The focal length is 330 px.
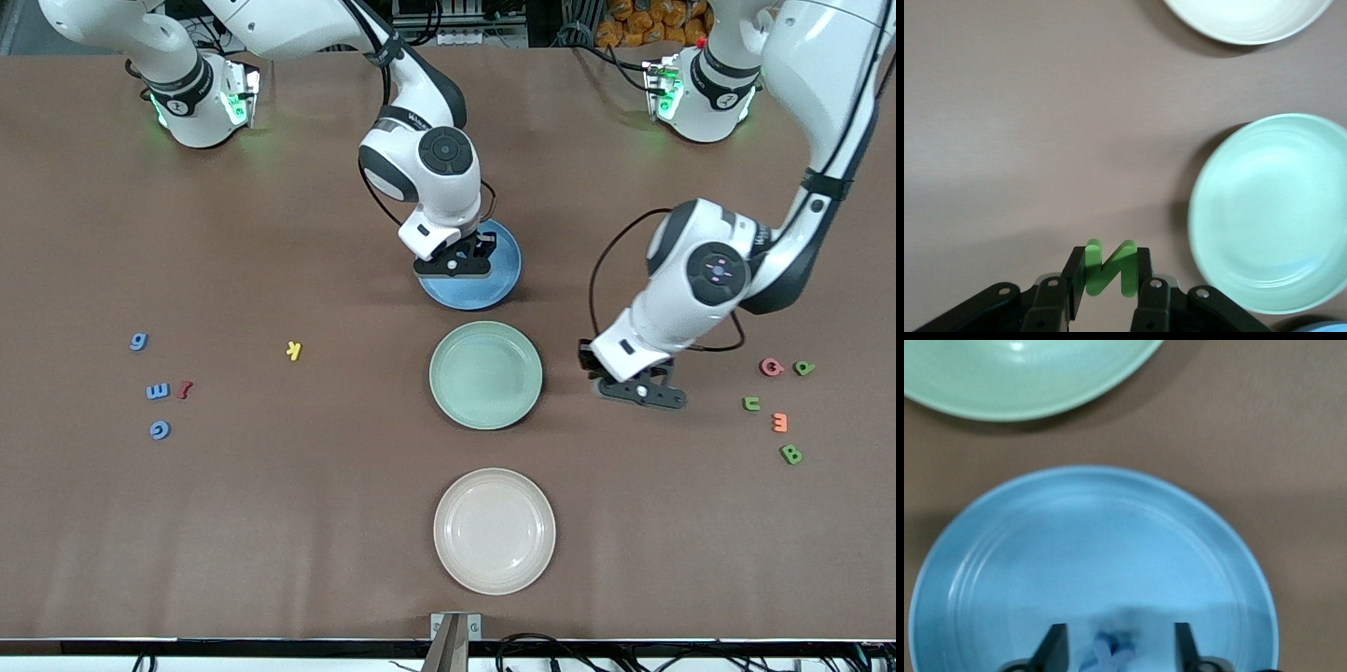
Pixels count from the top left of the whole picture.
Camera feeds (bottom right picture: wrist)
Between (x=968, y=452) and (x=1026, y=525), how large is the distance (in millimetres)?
55

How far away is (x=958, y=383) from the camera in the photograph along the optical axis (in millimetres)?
172

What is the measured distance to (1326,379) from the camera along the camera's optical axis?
17.5 cm

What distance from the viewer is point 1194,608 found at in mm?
185

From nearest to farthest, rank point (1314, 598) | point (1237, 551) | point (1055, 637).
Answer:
point (1055, 637)
point (1237, 551)
point (1314, 598)

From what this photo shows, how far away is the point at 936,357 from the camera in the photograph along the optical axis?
0.18 meters

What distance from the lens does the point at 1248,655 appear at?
178 mm

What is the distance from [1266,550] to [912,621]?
7.80 inches

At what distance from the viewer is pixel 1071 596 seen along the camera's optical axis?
195 millimetres

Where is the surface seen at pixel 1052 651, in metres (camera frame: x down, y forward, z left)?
(0.058, 0.131, 0.029)

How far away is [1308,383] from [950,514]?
0.706 feet

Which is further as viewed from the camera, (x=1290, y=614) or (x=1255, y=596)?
(x=1290, y=614)

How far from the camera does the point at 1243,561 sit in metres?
0.17

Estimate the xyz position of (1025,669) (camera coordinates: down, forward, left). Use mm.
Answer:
(57, 114, 34)

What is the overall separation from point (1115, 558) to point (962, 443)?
10.9 cm

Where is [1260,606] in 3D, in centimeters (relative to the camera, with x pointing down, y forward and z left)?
(5.3, 17.0, -7.1)

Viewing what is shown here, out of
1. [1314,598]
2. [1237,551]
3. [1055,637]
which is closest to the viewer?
[1055,637]

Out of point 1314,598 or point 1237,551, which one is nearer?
point 1237,551

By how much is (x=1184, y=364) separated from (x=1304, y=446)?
3.15 inches

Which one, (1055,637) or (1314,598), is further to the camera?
(1314,598)

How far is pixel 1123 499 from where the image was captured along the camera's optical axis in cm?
18.0

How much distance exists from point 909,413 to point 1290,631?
10.12 inches

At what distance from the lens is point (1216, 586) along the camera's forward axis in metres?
0.18
